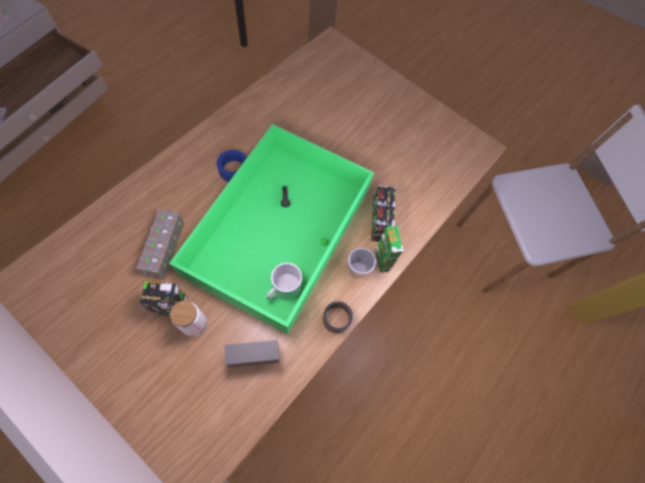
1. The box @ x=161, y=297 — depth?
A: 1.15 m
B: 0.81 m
A
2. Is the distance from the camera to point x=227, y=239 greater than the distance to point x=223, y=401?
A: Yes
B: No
A
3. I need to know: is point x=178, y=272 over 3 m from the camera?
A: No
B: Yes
A
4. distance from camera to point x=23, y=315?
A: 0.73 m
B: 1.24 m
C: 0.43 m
B
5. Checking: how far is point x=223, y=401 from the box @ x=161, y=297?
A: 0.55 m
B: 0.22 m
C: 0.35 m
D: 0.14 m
C
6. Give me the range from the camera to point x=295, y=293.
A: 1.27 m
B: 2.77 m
A
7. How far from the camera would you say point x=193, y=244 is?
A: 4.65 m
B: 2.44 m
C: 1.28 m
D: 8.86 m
C
